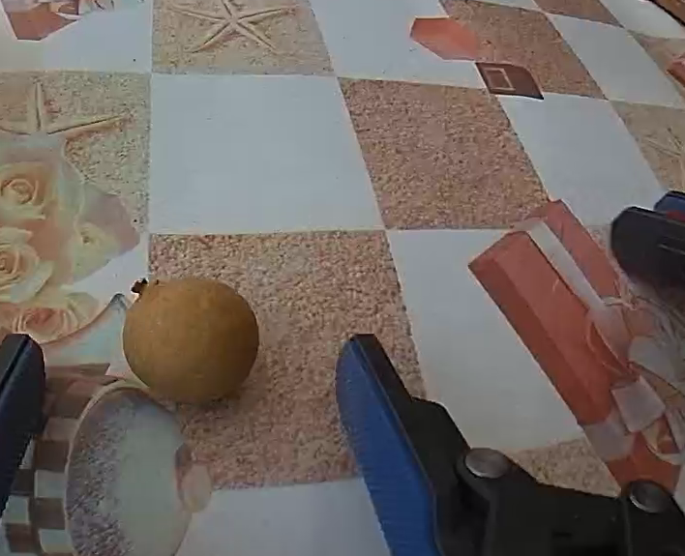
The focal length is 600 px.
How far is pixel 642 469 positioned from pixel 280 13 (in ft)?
0.653

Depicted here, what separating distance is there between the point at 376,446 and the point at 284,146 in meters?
0.101

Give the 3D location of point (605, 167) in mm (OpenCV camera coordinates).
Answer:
(101, -37, 206)

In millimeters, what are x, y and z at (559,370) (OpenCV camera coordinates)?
(59, 26, 152)

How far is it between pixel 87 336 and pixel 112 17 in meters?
0.130

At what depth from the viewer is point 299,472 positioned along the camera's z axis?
0.398 ft

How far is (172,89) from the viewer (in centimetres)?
17.6

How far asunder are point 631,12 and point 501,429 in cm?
28.7

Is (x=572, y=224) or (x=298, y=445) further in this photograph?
(x=572, y=224)

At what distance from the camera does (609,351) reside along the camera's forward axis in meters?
0.160

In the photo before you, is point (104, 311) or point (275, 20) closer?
point (104, 311)

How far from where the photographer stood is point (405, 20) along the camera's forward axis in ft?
0.756

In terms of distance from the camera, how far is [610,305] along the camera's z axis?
0.169 metres

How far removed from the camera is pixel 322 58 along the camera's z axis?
201mm

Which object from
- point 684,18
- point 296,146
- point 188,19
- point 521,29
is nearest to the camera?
point 296,146

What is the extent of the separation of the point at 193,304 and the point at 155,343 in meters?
0.011

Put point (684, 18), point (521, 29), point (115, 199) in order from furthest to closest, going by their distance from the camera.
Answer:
point (684, 18), point (521, 29), point (115, 199)

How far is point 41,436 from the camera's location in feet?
0.355

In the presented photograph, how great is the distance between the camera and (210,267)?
143mm

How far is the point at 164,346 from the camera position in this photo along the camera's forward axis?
0.355 ft

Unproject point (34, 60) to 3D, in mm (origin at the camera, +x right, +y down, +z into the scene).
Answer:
(-100, -72, 168)

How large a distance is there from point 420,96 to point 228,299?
121 millimetres

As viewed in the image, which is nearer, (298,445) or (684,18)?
(298,445)
